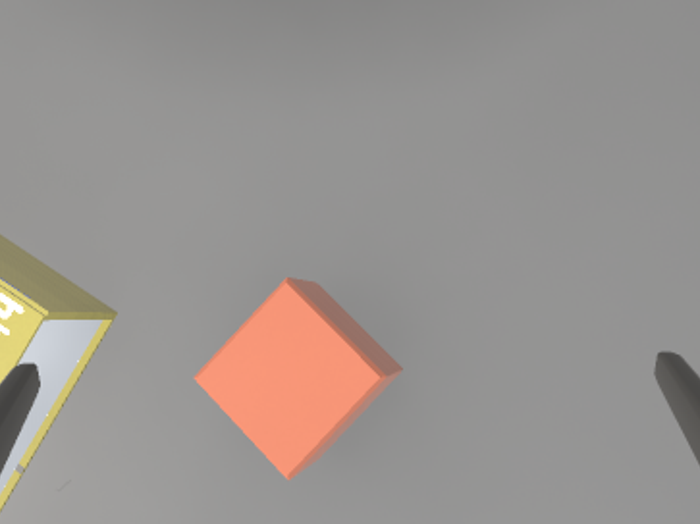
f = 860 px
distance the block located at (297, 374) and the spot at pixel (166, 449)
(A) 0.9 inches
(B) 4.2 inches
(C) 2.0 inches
(C) 2.0 inches
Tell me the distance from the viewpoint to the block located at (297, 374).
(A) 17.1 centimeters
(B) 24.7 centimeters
(A) 17.1 centimeters
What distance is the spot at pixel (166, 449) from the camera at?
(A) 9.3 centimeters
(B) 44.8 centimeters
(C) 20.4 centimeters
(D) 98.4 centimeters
(C) 20.4 centimeters
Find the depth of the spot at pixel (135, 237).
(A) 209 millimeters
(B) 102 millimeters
(A) 209 millimeters
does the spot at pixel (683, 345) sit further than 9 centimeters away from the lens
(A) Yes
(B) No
(A) Yes
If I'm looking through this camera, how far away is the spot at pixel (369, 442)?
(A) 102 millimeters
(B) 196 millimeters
(B) 196 millimeters
